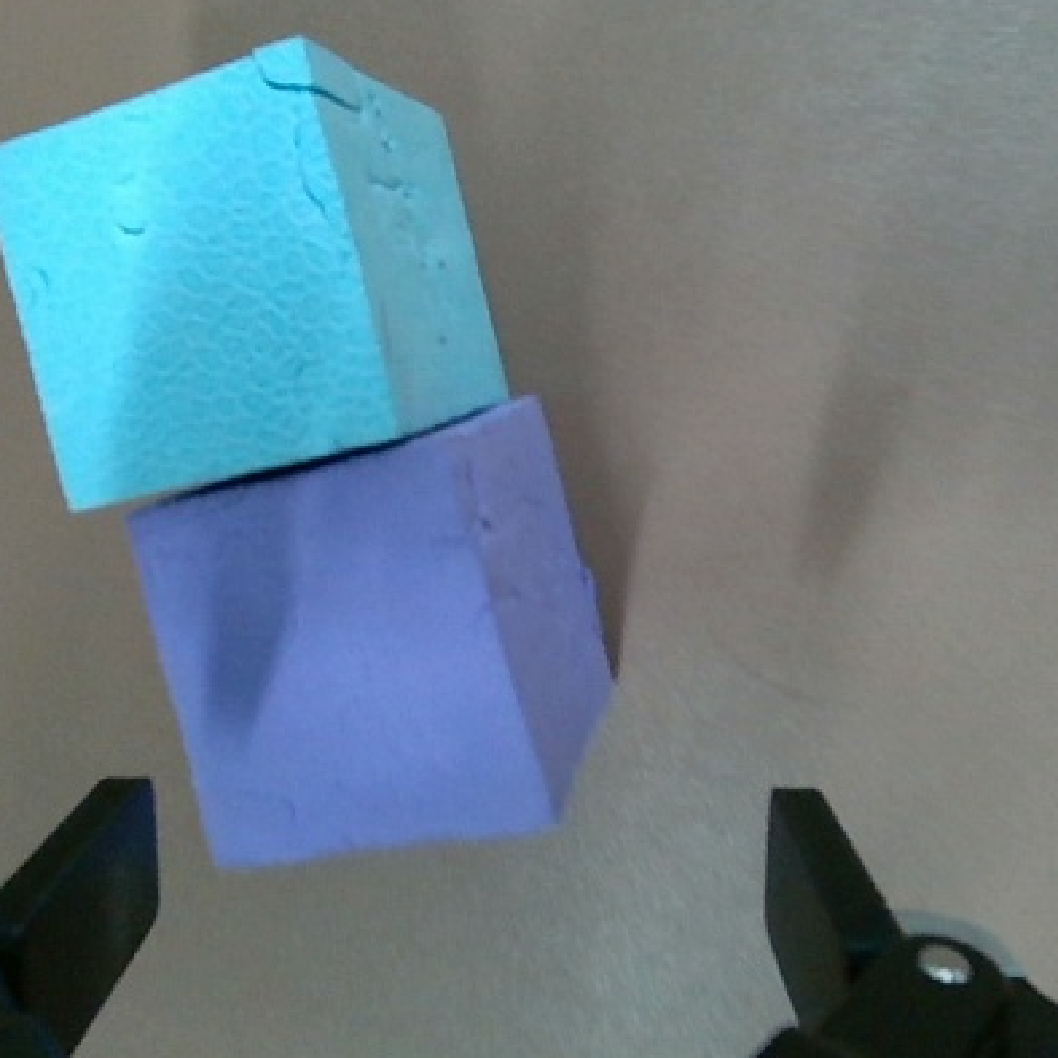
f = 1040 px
To fit around the purple block near (374, 618), the fingers should spread 7.9 centimeters.
